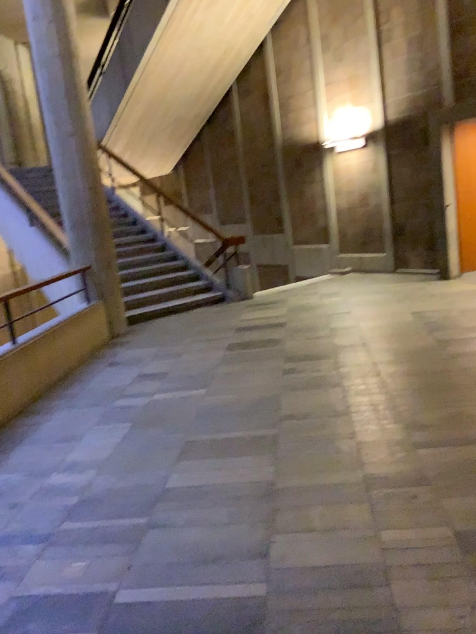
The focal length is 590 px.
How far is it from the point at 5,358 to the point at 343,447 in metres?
2.78

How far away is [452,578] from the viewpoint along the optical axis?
2139mm

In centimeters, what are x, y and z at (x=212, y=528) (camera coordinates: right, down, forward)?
(-12, 95, 268)

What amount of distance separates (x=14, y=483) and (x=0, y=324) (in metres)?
1.79

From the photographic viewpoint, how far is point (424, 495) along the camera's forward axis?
271cm

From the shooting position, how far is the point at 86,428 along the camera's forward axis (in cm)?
412

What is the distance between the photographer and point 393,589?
2.12 meters

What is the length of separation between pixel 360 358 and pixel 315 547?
2559mm

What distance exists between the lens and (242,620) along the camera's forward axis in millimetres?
2075

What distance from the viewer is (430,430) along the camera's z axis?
3384 millimetres

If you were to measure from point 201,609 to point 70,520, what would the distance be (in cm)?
103

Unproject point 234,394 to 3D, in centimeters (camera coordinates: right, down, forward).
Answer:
(-2, 57, 436)

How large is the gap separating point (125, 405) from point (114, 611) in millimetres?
2311

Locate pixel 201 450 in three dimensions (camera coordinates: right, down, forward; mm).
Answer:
(-218, 789, 3518)

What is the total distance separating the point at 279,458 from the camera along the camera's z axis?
329 cm

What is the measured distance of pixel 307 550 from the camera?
2.42 metres

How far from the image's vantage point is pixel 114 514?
2.91 metres
